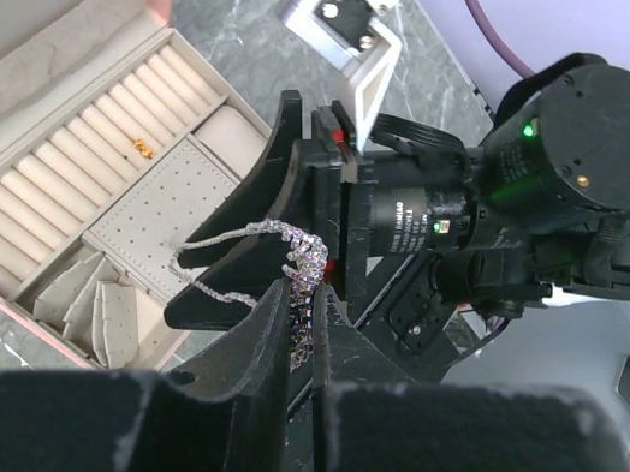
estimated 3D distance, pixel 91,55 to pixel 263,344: 31.9 centimetres.
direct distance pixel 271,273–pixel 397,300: 33.7 centimetres.
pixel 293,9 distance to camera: 18.8 centimetres.
